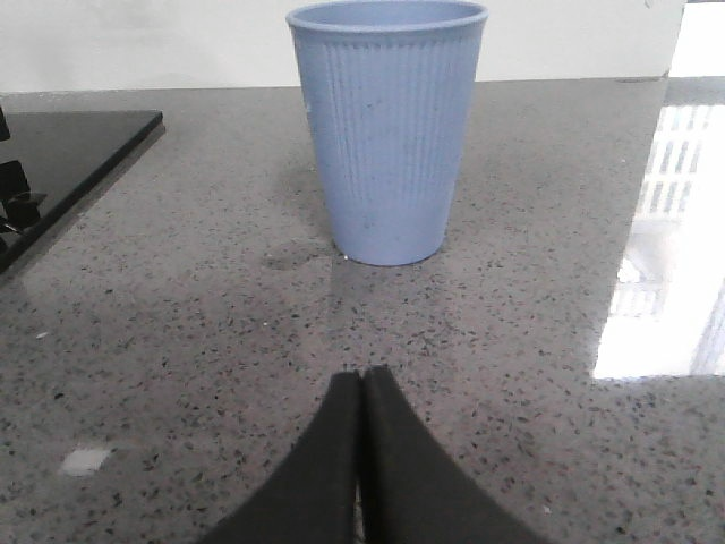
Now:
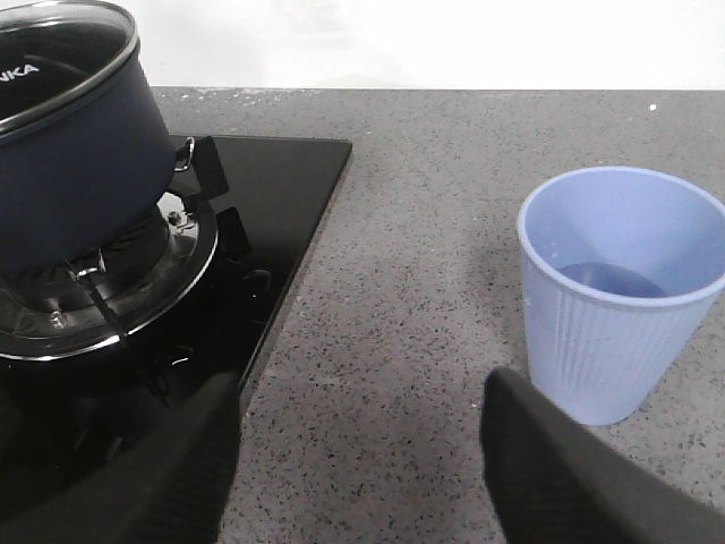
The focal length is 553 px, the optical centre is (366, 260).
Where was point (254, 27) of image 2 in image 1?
[61, 24]
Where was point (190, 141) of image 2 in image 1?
out of view
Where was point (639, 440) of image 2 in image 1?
[440, 270]
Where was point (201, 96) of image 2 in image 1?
[0, 97]
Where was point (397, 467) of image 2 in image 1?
[178, 320]
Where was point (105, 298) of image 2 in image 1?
out of view
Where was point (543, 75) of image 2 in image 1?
hidden
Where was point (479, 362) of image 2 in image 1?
[283, 238]
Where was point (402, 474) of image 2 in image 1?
[185, 323]
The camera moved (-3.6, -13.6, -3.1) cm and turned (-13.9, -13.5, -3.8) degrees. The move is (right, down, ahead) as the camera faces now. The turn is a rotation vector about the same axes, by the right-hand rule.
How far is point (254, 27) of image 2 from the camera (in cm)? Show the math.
In image 1: (61, 24)
Lens distortion: small
Corrected for the turn = (61, 24) rotated by (13.9, 13.5, 3.8) degrees = (205, -140)
Parallax in y = -140 − 27 = -167 px
Pixels from centre = -140 − 260 = -400 px
Depth = (focal length × move down − pixels from centre × move ahead) / parallax = (553 × (-13.6) − (-400) × (-3.1)) / (-167) = (-7520.8 − 1240) / (-167) = -8760.8 / (-167) = 52.5 cm
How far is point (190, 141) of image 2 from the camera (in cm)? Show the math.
In image 1: out of view, so can't triangulate
Depth by eye ≈ 38.0 cm
